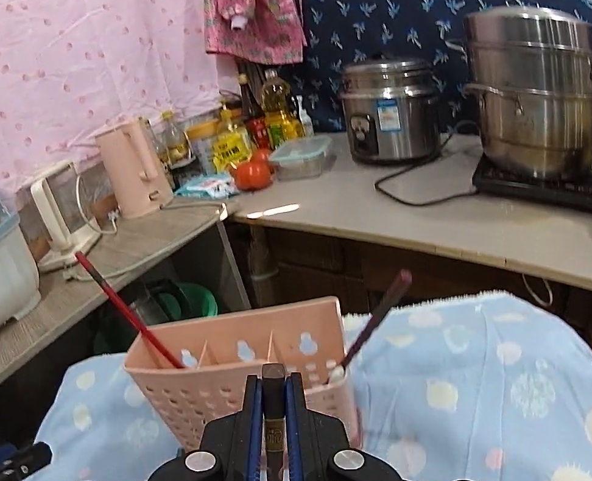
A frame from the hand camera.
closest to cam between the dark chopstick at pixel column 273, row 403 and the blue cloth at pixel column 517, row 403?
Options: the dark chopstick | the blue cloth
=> the dark chopstick
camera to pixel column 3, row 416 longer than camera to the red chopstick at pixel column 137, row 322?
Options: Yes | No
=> Yes
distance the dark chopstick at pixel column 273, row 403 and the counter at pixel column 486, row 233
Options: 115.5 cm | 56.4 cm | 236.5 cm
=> 56.4 cm
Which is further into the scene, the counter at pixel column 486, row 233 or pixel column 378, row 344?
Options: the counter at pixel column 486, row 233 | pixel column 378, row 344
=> the counter at pixel column 486, row 233
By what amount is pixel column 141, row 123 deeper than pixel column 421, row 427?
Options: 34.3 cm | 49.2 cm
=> 49.2 cm
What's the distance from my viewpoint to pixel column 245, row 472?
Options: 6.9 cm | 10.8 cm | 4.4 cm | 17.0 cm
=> 6.9 cm
